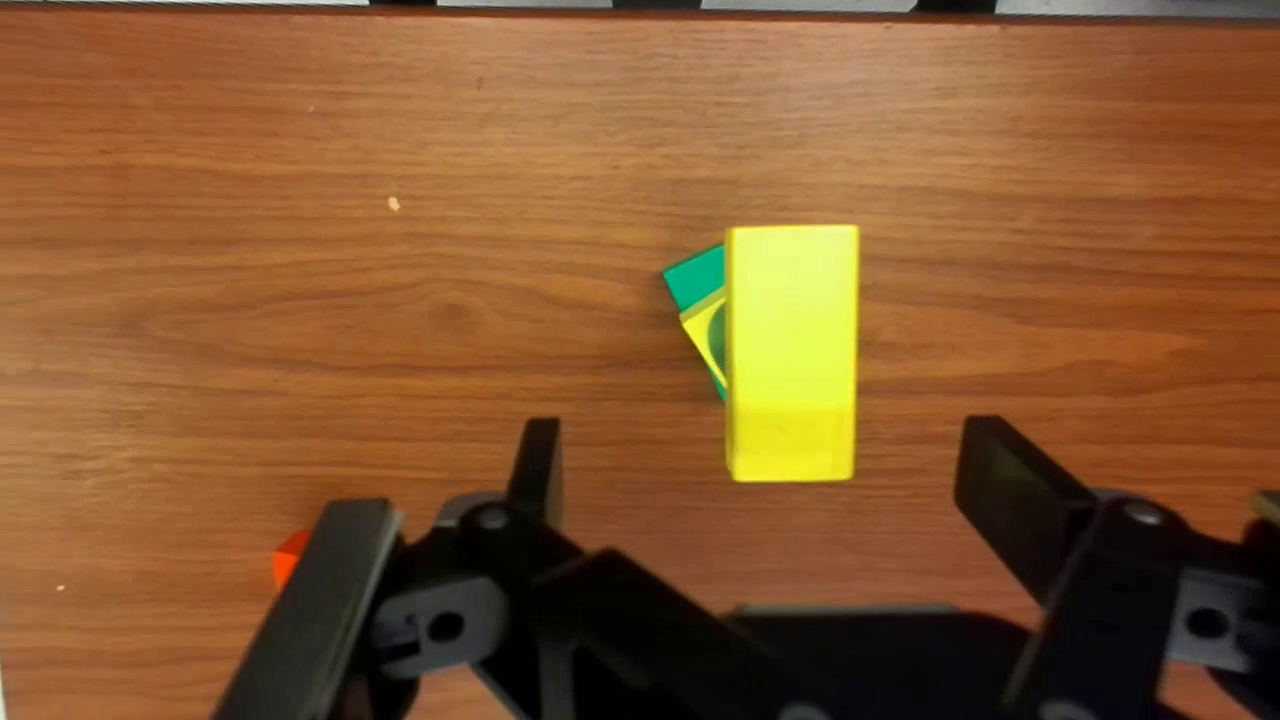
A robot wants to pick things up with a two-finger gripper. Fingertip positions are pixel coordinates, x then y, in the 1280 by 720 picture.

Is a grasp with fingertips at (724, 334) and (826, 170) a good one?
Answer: No

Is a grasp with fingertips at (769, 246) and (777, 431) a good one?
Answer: No

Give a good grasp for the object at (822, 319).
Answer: [[679, 341], [867, 340]]

